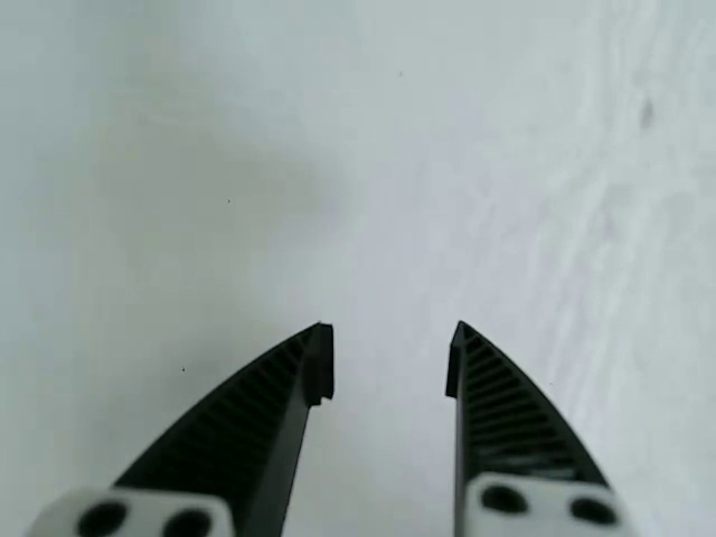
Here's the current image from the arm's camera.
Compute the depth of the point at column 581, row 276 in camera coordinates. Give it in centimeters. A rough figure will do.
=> 19
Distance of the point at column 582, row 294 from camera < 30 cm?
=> yes
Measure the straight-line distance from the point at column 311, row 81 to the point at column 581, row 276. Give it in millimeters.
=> 131
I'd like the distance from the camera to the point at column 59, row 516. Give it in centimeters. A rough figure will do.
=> 7
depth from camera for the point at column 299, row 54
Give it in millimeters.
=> 207
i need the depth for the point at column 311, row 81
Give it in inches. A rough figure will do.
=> 8
